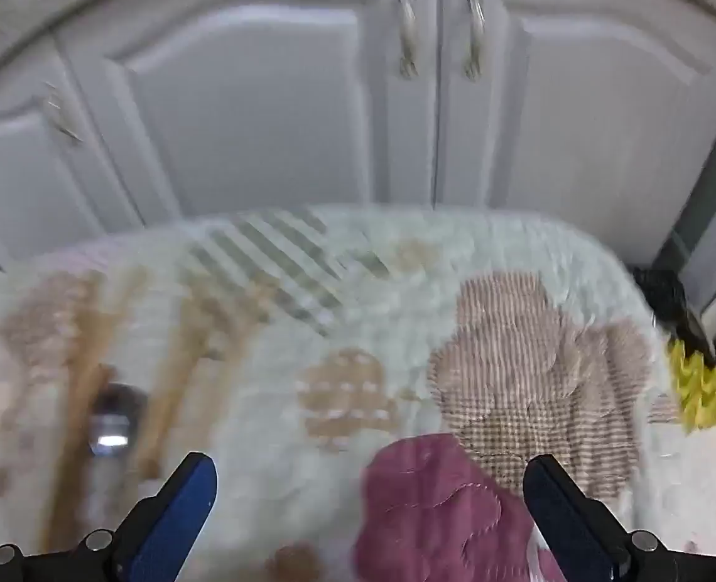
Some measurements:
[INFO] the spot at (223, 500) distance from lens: 13.8 cm
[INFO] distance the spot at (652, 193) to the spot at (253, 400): 63.3 cm
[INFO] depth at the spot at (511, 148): 45.1 cm
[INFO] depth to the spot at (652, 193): 47.1 cm
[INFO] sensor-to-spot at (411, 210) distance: 24.7 cm
